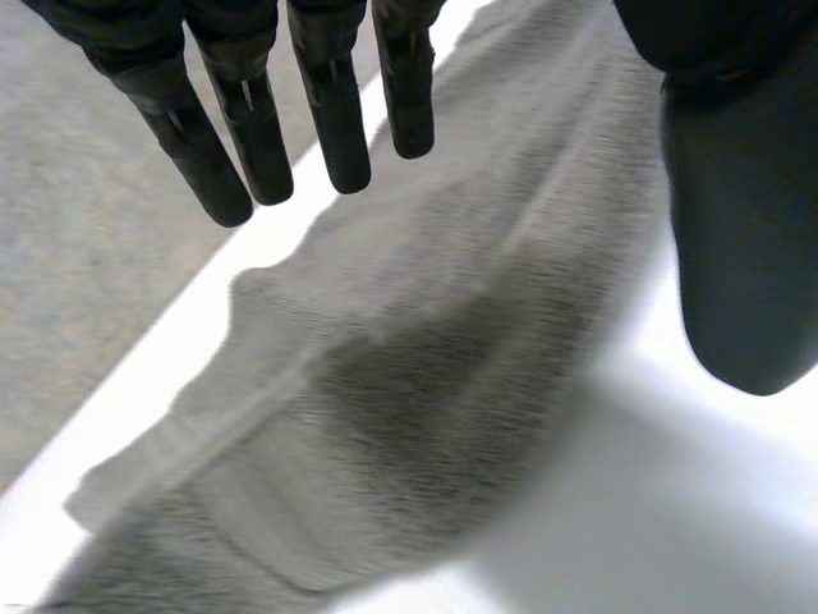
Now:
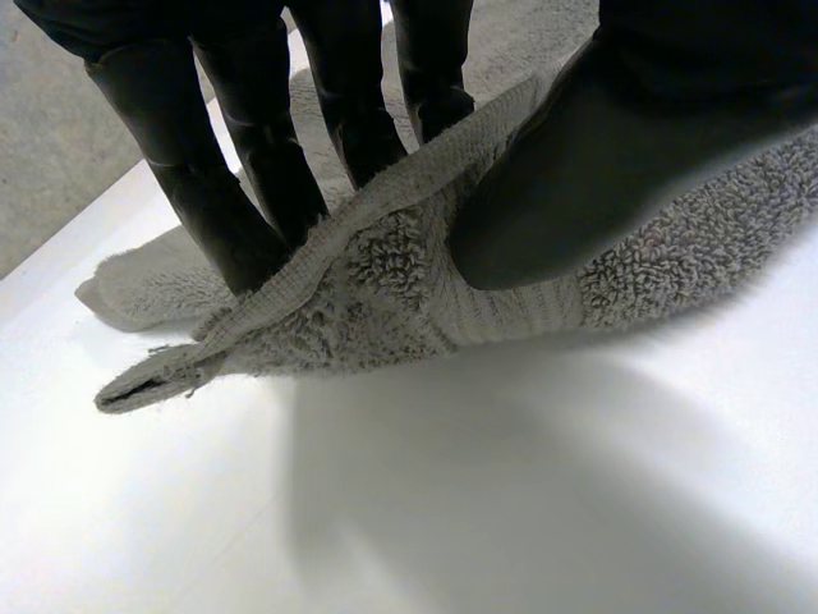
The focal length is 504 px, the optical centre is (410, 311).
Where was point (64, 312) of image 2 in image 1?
[63, 517]
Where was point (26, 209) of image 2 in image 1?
[45, 399]
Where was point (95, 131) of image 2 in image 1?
[99, 320]
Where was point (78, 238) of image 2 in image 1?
[87, 425]
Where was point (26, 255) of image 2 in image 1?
[47, 440]
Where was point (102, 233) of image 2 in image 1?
[104, 421]
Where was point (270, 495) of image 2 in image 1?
out of view
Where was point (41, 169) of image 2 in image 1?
[56, 363]
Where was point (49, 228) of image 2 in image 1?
[66, 412]
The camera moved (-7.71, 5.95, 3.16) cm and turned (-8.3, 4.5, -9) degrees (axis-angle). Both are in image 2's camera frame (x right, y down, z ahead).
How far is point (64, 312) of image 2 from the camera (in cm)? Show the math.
In image 1: (63, 517)
Lens distortion: small
With the camera's turn undone = (63, 517) rotated by (8.3, -4.5, 9) degrees = (-6, 386)
Shift in y = 386 - 312 = 74 px
Pixels from centre = 386 - 311 = 75 px
Depth = (focal length × move down - pixels from centre × move ahead) / shift = (504 × 5.95 - 75 × 3.16) / 74 = (2998.8 - 237) / 74 = 2761.8 / 74 = 37.3 cm
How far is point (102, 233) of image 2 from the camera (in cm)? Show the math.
In image 1: (104, 421)
Lens distortion: small
With the camera's turn undone = (104, 421) rotated by (8.3, -4.5, 9) degrees = (44, 297)
Shift in y = 297 - 233 = 64 px
Pixels from centre = 297 - 311 = -14 px
Depth = (focal length × move down - pixels from centre × move ahead) / shift = (504 × 5.95 - (-14) × 3.16) / 64 = (2998.8 - (-44.24)) / 64 = 3043.04 / 64 = 47.5 cm
